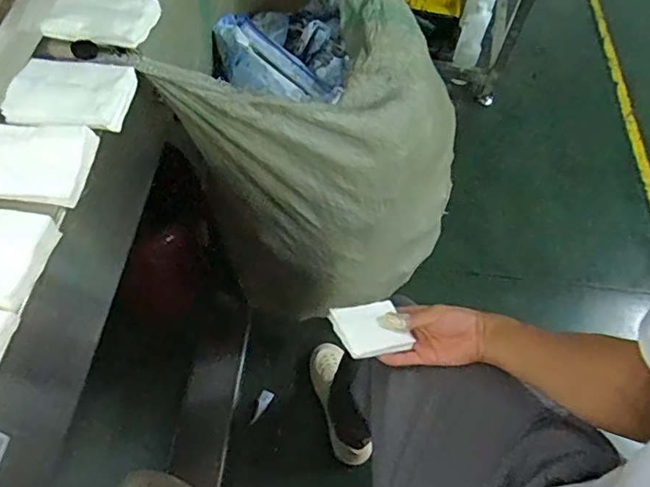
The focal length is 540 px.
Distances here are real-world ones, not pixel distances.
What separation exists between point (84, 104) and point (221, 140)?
20.1cm

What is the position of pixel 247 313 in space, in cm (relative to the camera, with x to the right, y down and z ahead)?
(-17.9, 16.1, 125.0)

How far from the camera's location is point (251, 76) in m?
0.860

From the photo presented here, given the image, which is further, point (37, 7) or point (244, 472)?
point (244, 472)

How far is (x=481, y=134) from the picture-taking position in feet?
5.790

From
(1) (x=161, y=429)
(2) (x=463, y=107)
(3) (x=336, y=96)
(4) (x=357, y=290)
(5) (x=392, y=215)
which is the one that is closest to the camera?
(3) (x=336, y=96)

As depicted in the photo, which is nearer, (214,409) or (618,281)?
(214,409)

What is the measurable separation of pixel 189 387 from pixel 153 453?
15.8 centimetres

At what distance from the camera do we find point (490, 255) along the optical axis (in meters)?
1.513

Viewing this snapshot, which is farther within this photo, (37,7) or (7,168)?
(37,7)

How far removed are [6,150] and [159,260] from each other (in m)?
0.728

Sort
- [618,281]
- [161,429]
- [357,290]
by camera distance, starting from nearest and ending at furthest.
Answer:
1. [357,290]
2. [161,429]
3. [618,281]

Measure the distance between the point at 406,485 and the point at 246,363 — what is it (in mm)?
739

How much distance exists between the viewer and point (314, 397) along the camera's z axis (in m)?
1.301

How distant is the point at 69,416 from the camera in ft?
3.603

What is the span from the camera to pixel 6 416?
1.026 metres

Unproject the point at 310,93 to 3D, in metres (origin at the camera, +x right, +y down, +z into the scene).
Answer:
(-0.024, -0.245, 0.883)

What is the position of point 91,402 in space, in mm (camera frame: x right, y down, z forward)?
(-496, 338, 1141)

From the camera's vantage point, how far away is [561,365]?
59.3 centimetres

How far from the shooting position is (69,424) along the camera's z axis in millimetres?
1101

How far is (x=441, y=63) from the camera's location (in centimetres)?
173.2

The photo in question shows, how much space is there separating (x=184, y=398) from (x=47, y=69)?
915 millimetres

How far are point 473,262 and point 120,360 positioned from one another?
0.943 metres
